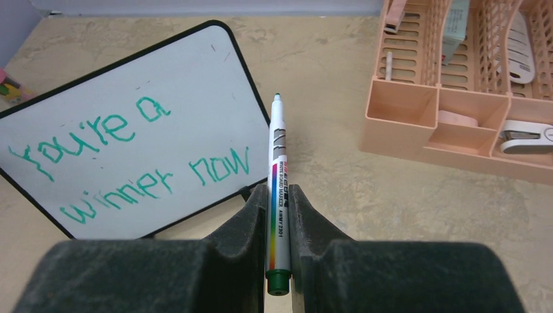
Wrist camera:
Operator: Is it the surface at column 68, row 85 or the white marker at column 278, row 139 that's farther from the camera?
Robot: The surface at column 68, row 85 is further.
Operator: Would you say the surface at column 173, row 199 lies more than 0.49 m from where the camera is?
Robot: no
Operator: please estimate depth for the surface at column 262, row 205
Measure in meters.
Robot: It's 0.113 m away.
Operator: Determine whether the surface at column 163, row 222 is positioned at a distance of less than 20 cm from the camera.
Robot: no
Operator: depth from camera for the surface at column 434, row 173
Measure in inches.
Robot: 15.6 in.
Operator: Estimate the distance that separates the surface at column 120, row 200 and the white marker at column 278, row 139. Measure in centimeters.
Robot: I'd say 28.5 cm.
